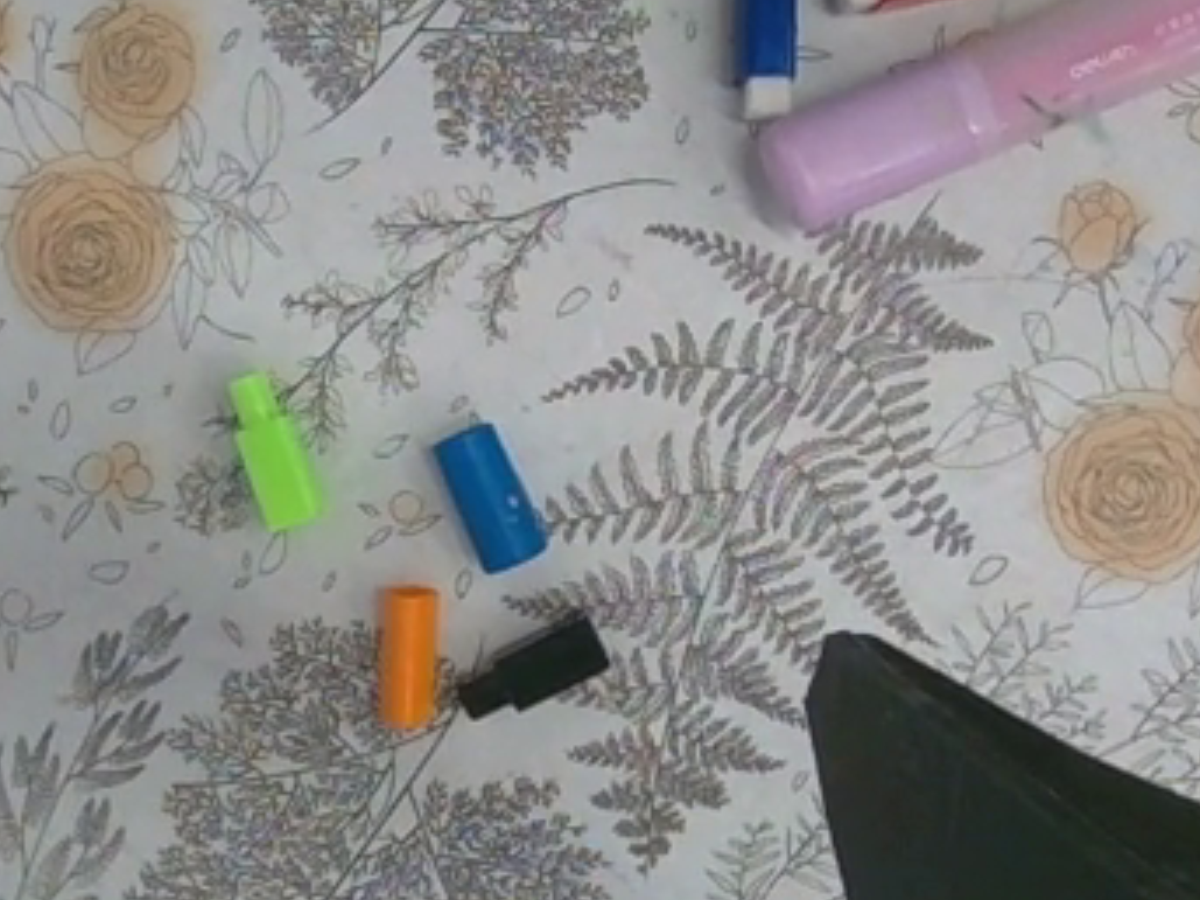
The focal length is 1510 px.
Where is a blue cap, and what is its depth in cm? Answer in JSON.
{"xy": [474, 464], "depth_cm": 32.5}
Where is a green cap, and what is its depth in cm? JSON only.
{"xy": [278, 467], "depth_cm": 33.0}
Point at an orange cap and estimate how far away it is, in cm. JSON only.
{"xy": [411, 604], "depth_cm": 33.2}
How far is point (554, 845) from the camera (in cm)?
34.5
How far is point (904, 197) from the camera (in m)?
0.325
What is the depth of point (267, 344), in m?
0.339
